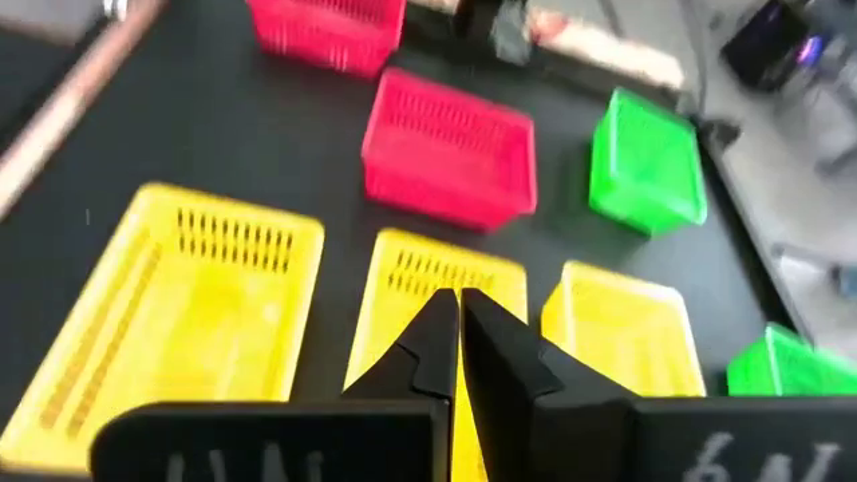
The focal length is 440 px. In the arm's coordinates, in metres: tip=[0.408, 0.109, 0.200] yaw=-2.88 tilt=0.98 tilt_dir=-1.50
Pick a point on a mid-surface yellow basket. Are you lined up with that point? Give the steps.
Mid-surface yellow basket: pixel (418, 265)
Where the gripper would land, going straight down: (351, 450)
Gap right in the picture ≈ 0.034 m
Gap up in the picture ≈ 0.121 m
Picture right, in the arm's axes = (cos(yaw), sin(yaw)) = (cos(-2.88), sin(-2.88)) = (-0.966, -0.259)
Picture up, in the arm's axes = (-sin(yaw), cos(yaw)) = (0.259, -0.966)
Move = gap right × picture right + gap up × picture up = 0.034 × (-0.966, -0.259) + 0.121 × (0.259, -0.966) = (-0.002, -0.126) m
New position = tip + move = (0.408, 0.109) + (-0.002, -0.126) = (0.406, -0.017) m
Distance to move = √((-0.002)² + (-0.126)²) = 0.126 m
Lined up (within 0.02 m)? 0.126 ≥ 0.02, so no
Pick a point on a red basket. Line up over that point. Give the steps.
Red basket: pixel (340, 34)
Where the gripper would land, going straight down: (351, 450)
Gap right in the picture ≈ -0.052 m
Gap up in the picture ≈ 0.369 m
Picture right, in the arm's axes = (cos(yaw), sin(yaw)) = (cos(-2.88), sin(-2.88)) = (-0.966, -0.259)
Picture up, in the arm's axes = (-sin(yaw), cos(yaw)) = (0.259, -0.966)
Move = gap right × picture right + gap up × picture up = -0.052 × (-0.966, -0.259) + 0.369 × (0.259, -0.966) = (0.146, -0.343) m
New position = tip + move = (0.408, 0.109) + (0.146, -0.343) = (0.554, -0.234) m
Distance to move = √(0.146² + (-0.343)²) = 0.373 m
Lined up before the move (within 0.02 m)? 0.373 ≥ 0.02, so no
